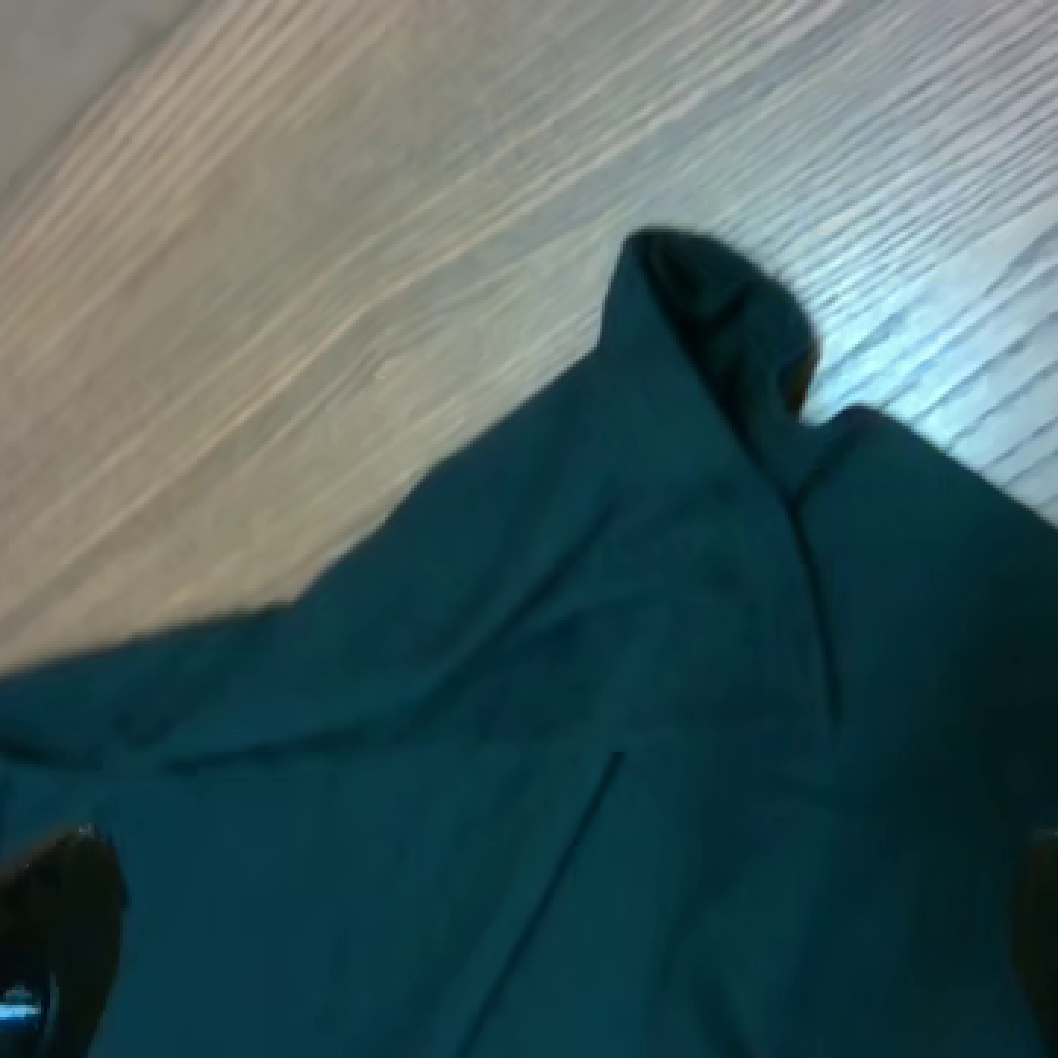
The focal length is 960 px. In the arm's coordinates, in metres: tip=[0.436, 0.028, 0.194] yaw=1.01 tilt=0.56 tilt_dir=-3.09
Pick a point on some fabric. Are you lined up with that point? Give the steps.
Fabric: pixel (583, 794)
Going straight down, the gripper lands at: (796, 657)
Offset right in the image ~ -0.067 m
Offset up in the image ~ -0.047 m
Image right, in the arm's axes = (cos(yaw), sin(yaw)) = (cos(1.01), sin(1.01)) = (0.532, 0.847)
Image up, in the arm's axes = (-sin(yaw), cos(yaw)) = (-0.847, 0.532)
Move = offset right * image right + offset up * image up = -0.067 * (0.532, 0.847) + (-0.047) * (-0.847, 0.532) = (0.004, -0.082) m
Target = tip + move = (0.436, 0.028) + (0.004, -0.082) = (0.440, -0.054) m
Length of the move = sqrt(0.004**2 + (-0.082)**2) = 0.082 m
Lined up (within 0.02 m)? 0.082 >= 0.02, so no
